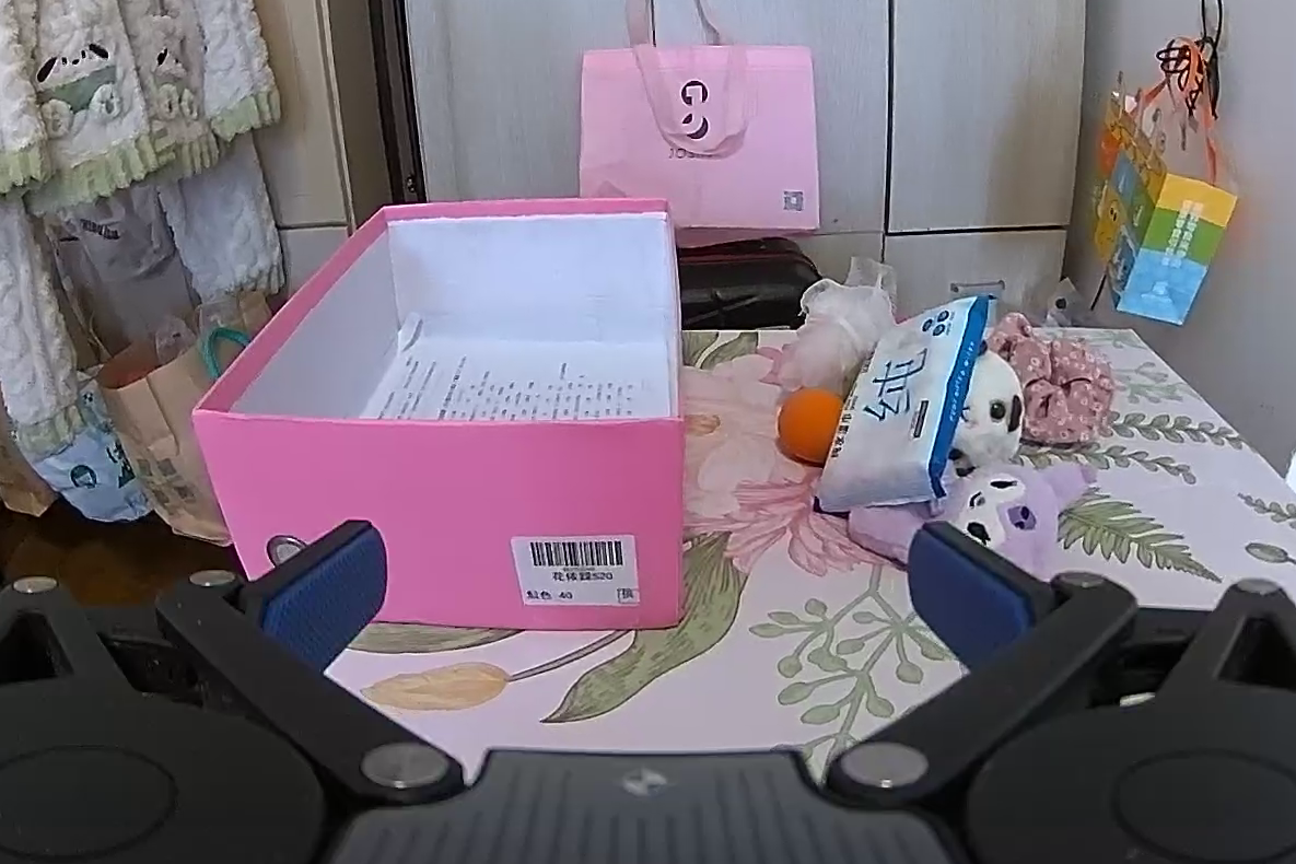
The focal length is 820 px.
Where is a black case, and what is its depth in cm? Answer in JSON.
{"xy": [748, 282], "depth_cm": 106.3}
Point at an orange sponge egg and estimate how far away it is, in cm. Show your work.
Position in the image: (808, 416)
Endpoints: (796, 460), (817, 388)
Size in the image = sqrt((817 - 796)**2 + (460 - 388)**2) = 75 px
Real size ~ 4.3 cm
Distance = focal length * real size / size in the image = 820 * 4.3 / 75 = 47.0 cm
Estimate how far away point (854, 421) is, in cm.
42.2
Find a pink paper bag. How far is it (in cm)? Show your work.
Position in the image: (712, 129)
Endpoints: (582, 90), (813, 90)
Size in the image = 813 - 582 = 231 px
Real size ~ 31.2 cm
Distance = focal length * real size / size in the image = 820 * 31.2 / 231 = 110.8 cm
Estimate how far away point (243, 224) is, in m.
1.24
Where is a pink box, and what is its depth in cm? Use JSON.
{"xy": [468, 386], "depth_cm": 54.5}
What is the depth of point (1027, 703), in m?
0.07
